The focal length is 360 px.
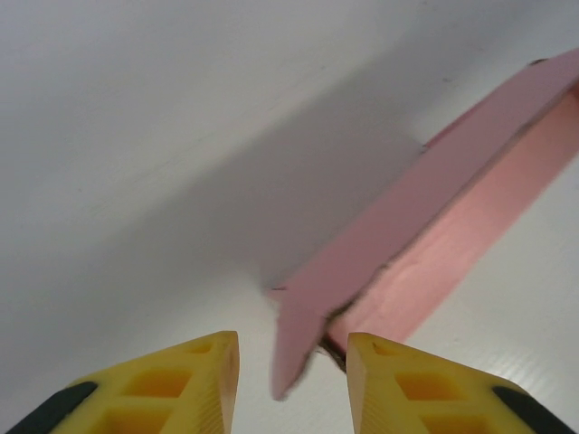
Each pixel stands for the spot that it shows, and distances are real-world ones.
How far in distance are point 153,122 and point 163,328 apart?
13.8 centimetres

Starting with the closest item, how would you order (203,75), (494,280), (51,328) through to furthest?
(51,328) → (494,280) → (203,75)

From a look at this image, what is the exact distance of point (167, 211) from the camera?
0.230 meters

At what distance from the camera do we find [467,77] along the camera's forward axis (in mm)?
269

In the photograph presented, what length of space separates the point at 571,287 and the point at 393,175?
136 millimetres

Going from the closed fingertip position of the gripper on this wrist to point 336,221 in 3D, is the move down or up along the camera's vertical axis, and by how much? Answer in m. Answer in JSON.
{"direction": "up", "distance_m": 0.032}

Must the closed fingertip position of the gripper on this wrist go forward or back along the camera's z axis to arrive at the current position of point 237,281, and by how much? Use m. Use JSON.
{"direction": "forward", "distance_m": 0.128}

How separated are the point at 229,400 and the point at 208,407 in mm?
21

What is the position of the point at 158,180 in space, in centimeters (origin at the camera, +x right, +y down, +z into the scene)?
(-8.5, -2.4, 23.5)

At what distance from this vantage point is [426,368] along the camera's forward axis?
0.229ft

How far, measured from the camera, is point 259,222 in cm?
23.2

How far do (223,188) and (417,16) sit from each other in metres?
0.209

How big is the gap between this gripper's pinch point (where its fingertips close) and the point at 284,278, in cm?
13.0

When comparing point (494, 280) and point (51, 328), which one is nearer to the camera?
point (51, 328)

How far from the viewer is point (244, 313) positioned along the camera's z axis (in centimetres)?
21.6

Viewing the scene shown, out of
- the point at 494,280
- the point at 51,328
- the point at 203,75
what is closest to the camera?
the point at 51,328

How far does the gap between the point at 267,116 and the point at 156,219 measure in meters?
0.104

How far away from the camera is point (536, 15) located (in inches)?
11.29

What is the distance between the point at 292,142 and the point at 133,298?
0.145 meters

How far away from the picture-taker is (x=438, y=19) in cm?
28.2

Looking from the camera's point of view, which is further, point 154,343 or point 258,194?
point 258,194

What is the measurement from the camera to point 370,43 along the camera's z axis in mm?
272

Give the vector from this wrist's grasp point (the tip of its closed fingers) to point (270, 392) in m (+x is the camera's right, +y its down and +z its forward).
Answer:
(-0.012, 0.068, 0.113)

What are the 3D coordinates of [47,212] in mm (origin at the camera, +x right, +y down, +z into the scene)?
(-154, -3, 226)

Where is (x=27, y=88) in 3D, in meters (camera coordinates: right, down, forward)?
(-0.183, -0.091, 0.248)

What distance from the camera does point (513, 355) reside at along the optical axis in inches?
8.59
